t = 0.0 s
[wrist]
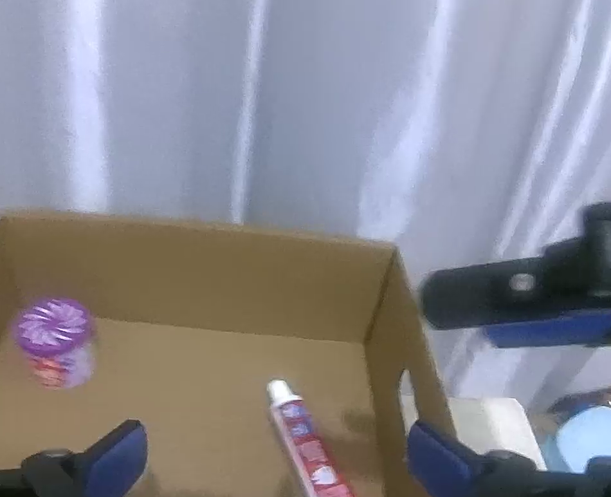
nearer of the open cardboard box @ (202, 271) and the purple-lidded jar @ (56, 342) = purple-lidded jar
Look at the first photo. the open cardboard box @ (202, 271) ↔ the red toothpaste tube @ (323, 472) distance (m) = 0.209
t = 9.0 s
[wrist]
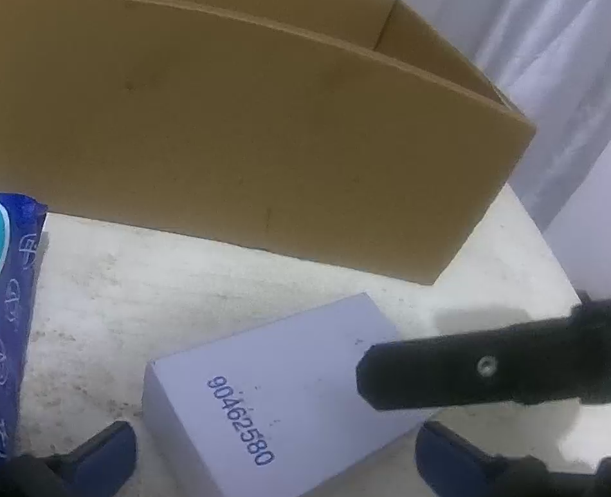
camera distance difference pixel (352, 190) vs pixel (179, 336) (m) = 0.033
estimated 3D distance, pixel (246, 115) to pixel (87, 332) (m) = 0.106
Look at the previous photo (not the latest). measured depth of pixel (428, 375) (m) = 0.316
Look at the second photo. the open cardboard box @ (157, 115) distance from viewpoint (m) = 0.186
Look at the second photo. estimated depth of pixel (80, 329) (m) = 0.167
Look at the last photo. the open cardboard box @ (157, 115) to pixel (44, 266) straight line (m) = 0.080
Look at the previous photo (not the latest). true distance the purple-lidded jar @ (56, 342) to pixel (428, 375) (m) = 0.284
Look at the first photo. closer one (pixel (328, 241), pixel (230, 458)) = pixel (230, 458)
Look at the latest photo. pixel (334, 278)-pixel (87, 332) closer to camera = pixel (87, 332)
